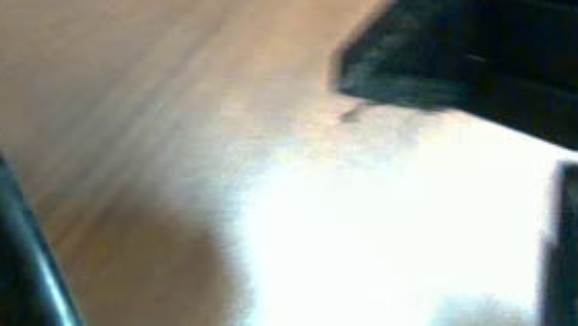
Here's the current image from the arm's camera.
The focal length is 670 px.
Measured in 3D, the distance from point <444, 42> to point <126, 7> is 180 millimeters.
In terms of distance to the camera, between point <176, 139> and point <457, 27> the larger belongs to point <176, 139>.
In the real scene, point <176, 139> and point <114, 215> are separated by 62 millimeters, point to point.
Of point <384, 240> and point <444, 42>, the shallower in depth is point <444, 42>.
In this image, the depth of point <188, 166> is roughly 342 millimeters.
Seen from the camera, point <126, 7> lies at a depth of 357 millimeters.
From the lens, point <114, 215> is about 298 millimeters away.
